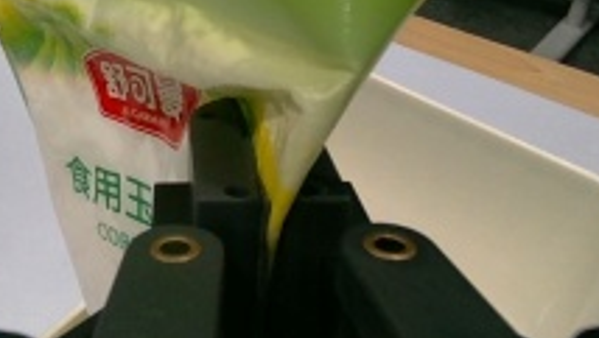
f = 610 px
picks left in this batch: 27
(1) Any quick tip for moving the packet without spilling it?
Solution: grip firmly, don't puncture it, move slowly
(2) Pick the farther one: point column 575, row 261 or point column 258, row 76.
Solution: Point column 575, row 261
(3) how far away is point column 1, row 202 from the camera in this shot
Roughly is fine. Write numbers in words.
Solution: Thirty-two centimetres
(4) Estimate the distance between the camera and the tray @ column 494, row 191. Roughly is fine. Write numbers in words.
Solution: Twenty-six centimetres
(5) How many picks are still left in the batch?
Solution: 27 picks
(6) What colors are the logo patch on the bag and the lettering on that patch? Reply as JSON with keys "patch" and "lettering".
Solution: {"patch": "red", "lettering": "white"}
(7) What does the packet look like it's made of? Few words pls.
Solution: thin, flexible plastic
